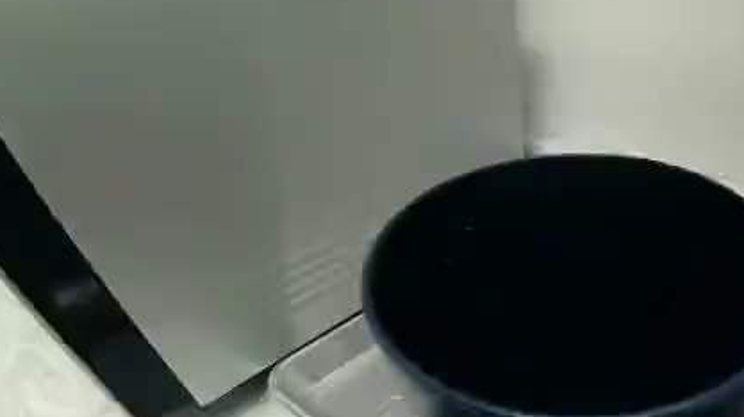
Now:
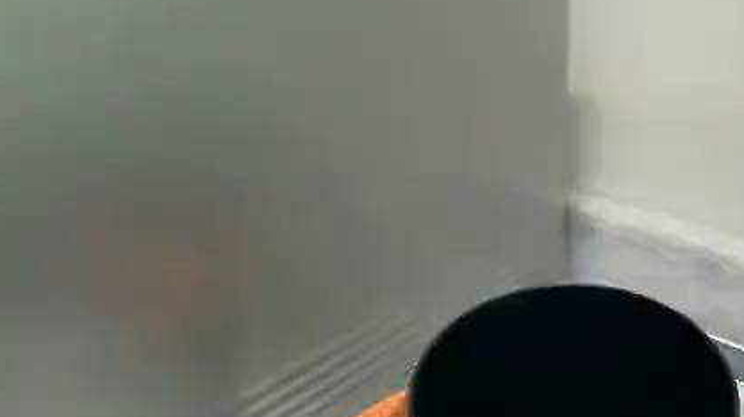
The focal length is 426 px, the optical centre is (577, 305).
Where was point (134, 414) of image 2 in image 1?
[217, 263]
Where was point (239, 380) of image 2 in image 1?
[283, 251]
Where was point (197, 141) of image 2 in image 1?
[256, 73]
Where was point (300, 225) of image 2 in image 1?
[322, 138]
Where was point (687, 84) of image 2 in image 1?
[619, 39]
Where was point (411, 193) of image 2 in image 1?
[399, 121]
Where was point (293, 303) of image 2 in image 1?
[318, 198]
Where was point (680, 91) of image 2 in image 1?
[614, 45]
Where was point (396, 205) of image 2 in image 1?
[389, 130]
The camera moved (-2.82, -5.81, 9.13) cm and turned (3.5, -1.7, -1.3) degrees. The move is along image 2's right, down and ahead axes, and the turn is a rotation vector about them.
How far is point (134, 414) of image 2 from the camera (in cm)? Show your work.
In image 1: (217, 263)
Lens distortion: too large to triangulate
Estimated depth ≈ 16.8 cm
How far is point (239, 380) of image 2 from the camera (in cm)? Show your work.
In image 1: (283, 251)
Lens distortion: small
Without the rotation = (283, 251) rotated by (-3.5, 1.7, 1.3) degrees = (304, 272)
Shift in y = 272 - 380 = -108 px
Pixels from centre = 272 - 305 = -33 px
Depth = (focal length × move down - pixels from centre × move ahead) / shift = (426 × (-5.81) - (-33) × 9.13) / (-108) = (-2475.06 - (-301.29)) / (-108) = -2173.77 / (-108) = 20.1 cm
